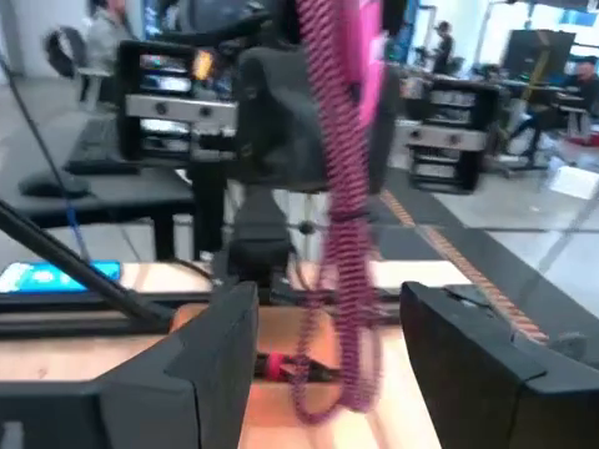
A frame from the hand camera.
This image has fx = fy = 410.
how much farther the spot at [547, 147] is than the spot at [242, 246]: 438 cm.
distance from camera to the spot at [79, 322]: 52 cm.
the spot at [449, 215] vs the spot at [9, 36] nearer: The spot at [449, 215].
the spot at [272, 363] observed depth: 47 cm.
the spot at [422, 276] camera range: 74 cm.
